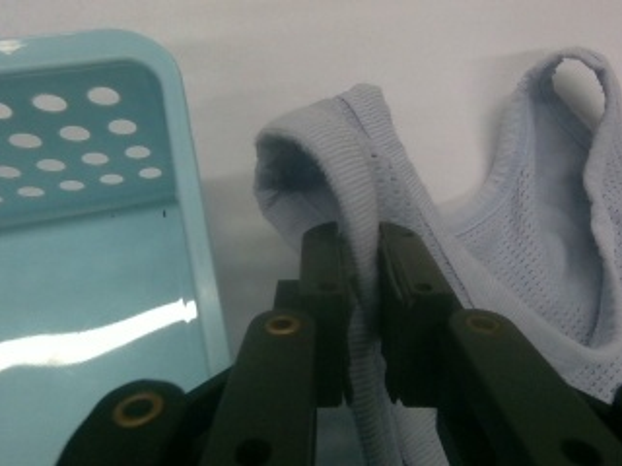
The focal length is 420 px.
[request] Is pixel 383,84 more remote from the camera than the shoulder strap seen at 333,164?
[reply] Yes
[request] Camera distance of pixel 465,92, in cm? Leave out the unit.
[reply] 22.1
[request] Do you think pixel 261,292 or pixel 465,68 is closer to the camera?
[reply] pixel 261,292
[request] Compute the depth of pixel 170,218 in camera coordinates. (Unit: cm) Leave out the unit.
[reply] 18.4
[request] Estimate the true distance between the shoulder strap seen at 333,164 and pixel 465,92. (Unit: cm) Leave out the unit.
[reply] 15.8
[request] Find the distance between pixel 282,96 and the camera. (Unit: cm) Leave out the unit.
[reply] 21.0
[request] Is the gap between the camera and pixel 537,360 smaller than 14 cm?
[reply] Yes
[request] Calculate the distance from pixel 170,218 to pixel 537,360. (Unit: cm) Leave out the unit.
[reply] 15.7
